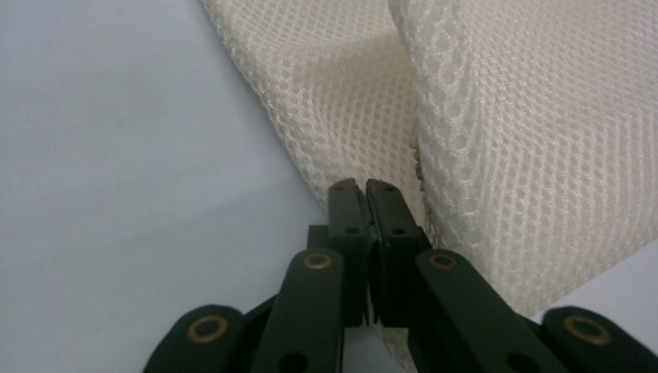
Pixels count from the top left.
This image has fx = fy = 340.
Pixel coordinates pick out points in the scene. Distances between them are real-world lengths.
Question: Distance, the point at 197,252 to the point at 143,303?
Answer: 2.3 centimeters

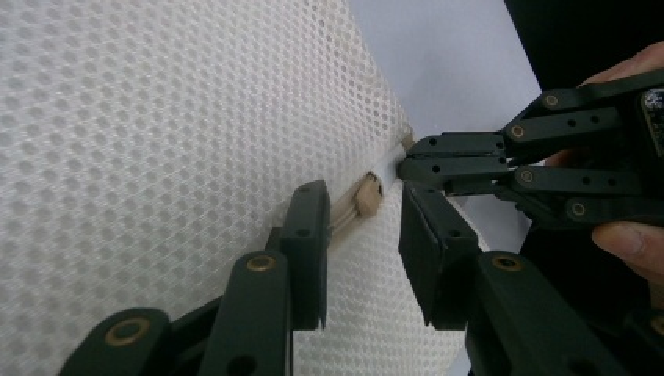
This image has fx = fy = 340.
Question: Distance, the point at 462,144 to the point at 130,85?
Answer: 11.9 centimeters

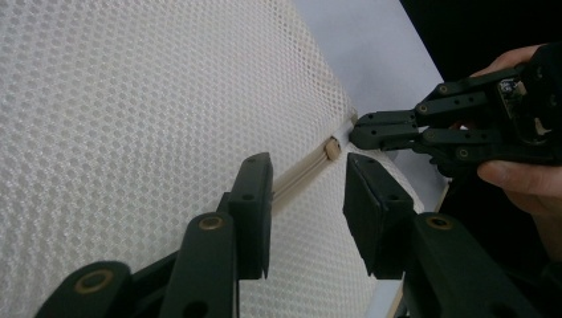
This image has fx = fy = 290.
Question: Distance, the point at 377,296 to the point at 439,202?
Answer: 13.5 centimeters

